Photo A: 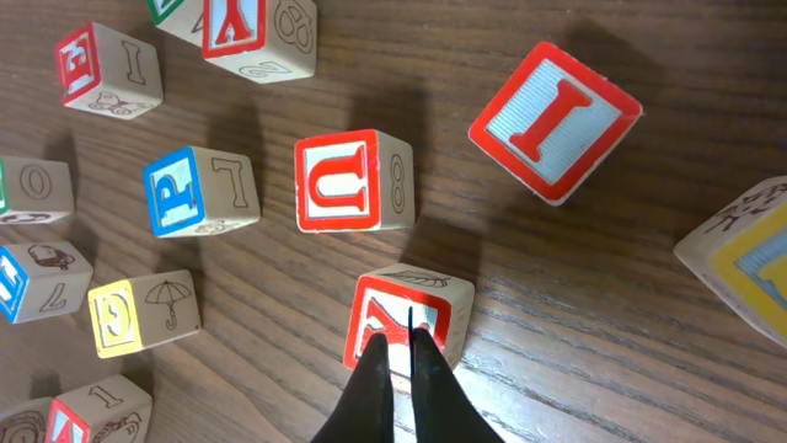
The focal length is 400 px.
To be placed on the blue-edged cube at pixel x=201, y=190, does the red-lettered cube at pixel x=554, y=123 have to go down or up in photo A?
Down
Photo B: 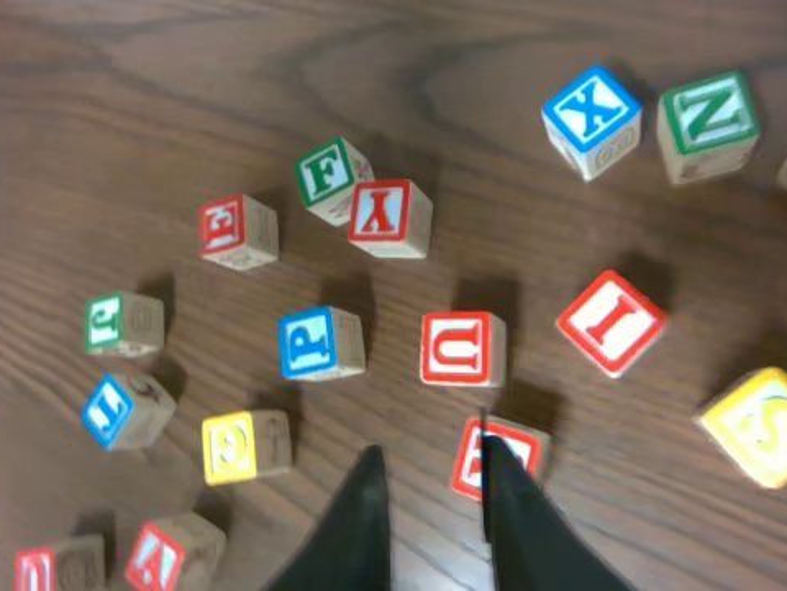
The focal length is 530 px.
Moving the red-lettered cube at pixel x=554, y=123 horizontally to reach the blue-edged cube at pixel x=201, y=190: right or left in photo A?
Left
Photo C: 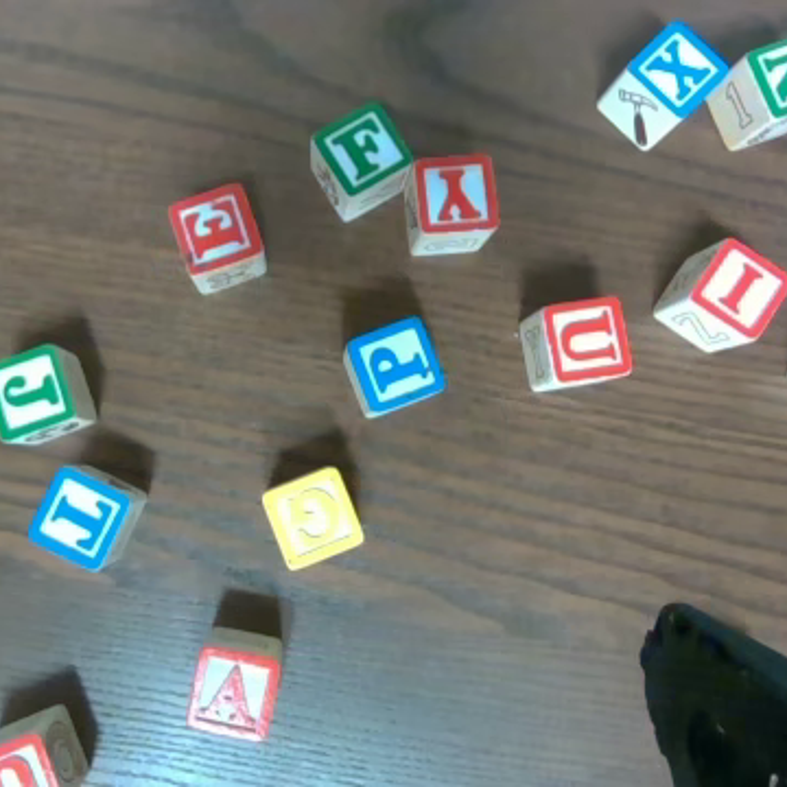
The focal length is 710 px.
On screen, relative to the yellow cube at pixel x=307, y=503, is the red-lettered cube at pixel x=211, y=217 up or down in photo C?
Up
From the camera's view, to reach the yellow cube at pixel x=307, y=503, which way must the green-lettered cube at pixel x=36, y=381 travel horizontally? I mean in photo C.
Right
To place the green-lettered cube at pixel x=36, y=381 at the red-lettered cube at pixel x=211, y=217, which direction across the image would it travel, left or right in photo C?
Right
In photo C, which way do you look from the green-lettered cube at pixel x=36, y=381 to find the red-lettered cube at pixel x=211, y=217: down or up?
Up
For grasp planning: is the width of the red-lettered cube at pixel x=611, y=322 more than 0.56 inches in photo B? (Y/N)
Y
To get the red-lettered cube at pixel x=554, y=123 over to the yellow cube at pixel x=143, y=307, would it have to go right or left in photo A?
Left
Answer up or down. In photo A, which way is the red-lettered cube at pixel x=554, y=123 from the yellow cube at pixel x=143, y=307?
Up
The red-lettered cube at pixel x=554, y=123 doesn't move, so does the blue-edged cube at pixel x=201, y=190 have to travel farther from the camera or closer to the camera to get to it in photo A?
Closer
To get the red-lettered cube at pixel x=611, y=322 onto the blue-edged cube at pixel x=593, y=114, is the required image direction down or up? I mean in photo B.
Up
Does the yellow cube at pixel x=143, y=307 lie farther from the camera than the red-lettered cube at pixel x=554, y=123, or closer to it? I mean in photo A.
Farther
